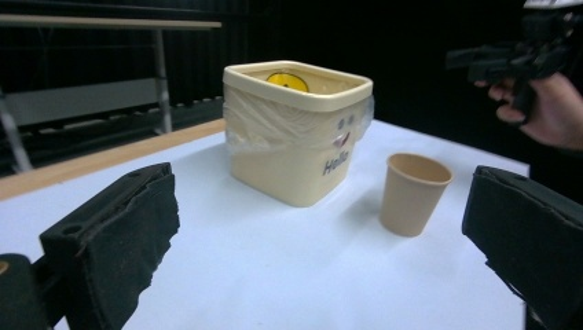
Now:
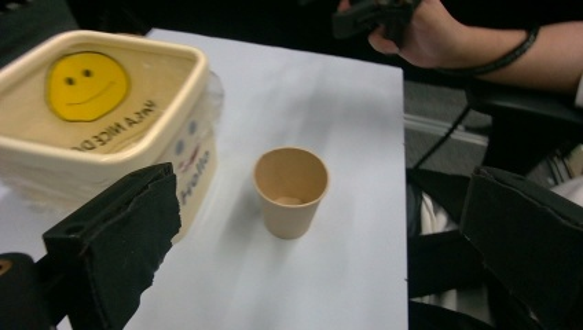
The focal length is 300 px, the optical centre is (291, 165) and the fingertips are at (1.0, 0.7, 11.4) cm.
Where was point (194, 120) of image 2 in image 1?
[354, 114]
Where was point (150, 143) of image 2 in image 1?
[329, 98]
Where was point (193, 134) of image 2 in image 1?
[349, 124]
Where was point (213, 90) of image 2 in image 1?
[369, 107]
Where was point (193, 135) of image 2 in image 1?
[349, 125]
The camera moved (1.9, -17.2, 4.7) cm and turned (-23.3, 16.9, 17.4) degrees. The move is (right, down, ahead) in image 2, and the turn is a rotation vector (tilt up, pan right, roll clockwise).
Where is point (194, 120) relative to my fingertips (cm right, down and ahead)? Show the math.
Same point in image 1: (354, 114)
Lens distortion: small
Without the rotation = (354, 114) rotated by (23.3, -16.9, -17.4) degrees = (226, -33)
Shift in y = -33 - 120 = -153 px
Pixels from centre = -33 - 165 = -198 px
Depth = (focal length × move down - pixels from centre × move ahead) / shift = (300 × (-17.2) - (-198) × 4.7) / (-153) = (-5160 - (-930.6)) / (-153) = -4229.4 / (-153) = 27.6 cm
Right of the camera = (x - centre x) × depth / focal length = (194 - 291) × 27.6 / 300 = -8.9 cm
Down from the camera = (y - centre y) × depth / focal length = (120 - 165) × 27.6 / 300 = -4.1 cm
Offset = (right, down, depth) - fingertips = (-8.9, -4.1, 27.6) - (1.0, 0.7, 11.4) = (-9.9, -4.8, 16.2) cm
Between the fingers? no
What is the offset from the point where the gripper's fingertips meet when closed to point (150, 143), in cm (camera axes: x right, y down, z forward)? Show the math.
Same point in image 1: (329, 98)
Lens distortion: small
Without the rotation = (329, 98) rotated by (23.3, -16.9, -17.4) degrees = (190, -50)
Shift in y = -50 - 143 = -193 px
Pixels from centre = -50 - 165 = -215 px
Depth = (focal length × move down - pixels from centre × move ahead) / shift = (300 × (-17.2) - (-215) × 4.7) / (-193) = (-5160 - (-1010.5)) / (-193) = -4149.5 / (-193) = 21.5 cm
Right of the camera = (x - centre x) × depth / focal length = (150 - 291) × 21.5 / 300 = -10.1 cm
Down from the camera = (y - centre y) × depth / focal length = (143 - 165) × 21.5 / 300 = -1.6 cm
Offset = (right, down, depth) - fingertips = (-10.1, -1.6, 21.5) - (1.0, 0.7, 11.4) = (-11.1, -2.3, 10.1) cm
Between the fingers? no
